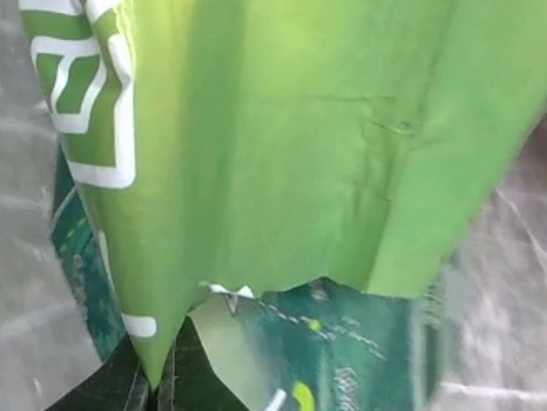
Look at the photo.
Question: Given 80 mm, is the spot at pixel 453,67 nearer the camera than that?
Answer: No

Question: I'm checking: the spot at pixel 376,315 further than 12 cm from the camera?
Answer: Yes

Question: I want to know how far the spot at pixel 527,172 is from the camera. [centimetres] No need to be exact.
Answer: 35 cm

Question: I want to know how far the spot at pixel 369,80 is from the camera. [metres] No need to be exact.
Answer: 0.13 m

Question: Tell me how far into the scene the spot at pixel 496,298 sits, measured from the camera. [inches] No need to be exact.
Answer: 14 in

